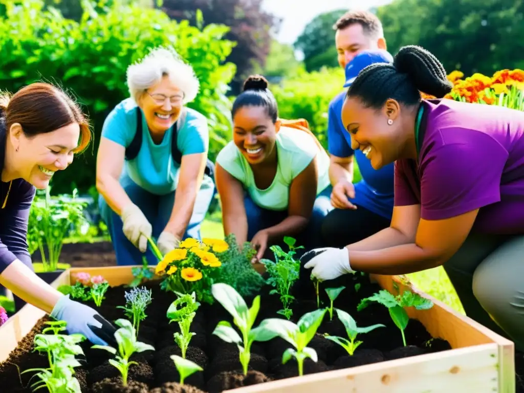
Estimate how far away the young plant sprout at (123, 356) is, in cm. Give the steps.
Edge pixels: (92, 347), (127, 385)
Real size ~ 14.1 cm
Size in pixels = sqrt((127 - 92)**2 + (385 - 347)**2) = 52 px
Focal length ~ 550 px
Distance = focal length * real size / size in pixels = 550 * 14.1 / 52 = 149.1 cm
